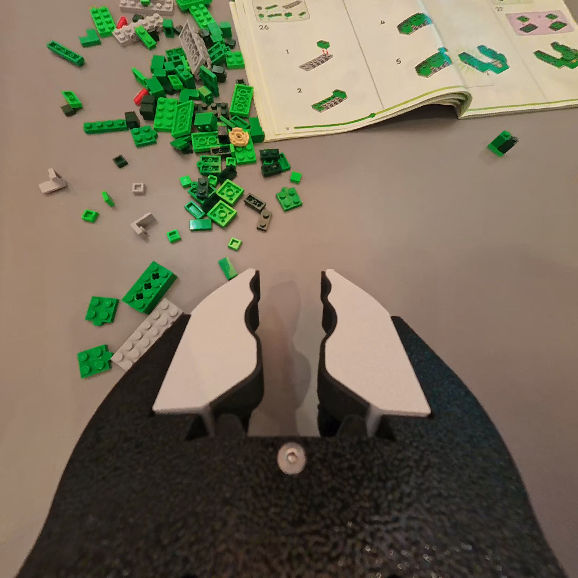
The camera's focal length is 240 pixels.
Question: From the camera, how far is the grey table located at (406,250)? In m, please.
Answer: 0.192

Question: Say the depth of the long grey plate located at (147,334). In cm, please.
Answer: 15.6

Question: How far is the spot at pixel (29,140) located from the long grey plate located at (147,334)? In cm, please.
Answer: 18.5

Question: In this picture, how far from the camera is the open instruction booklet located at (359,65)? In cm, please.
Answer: 22.5

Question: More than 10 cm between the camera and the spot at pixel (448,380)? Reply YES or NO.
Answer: NO.

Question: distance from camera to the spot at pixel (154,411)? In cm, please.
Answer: 6.2

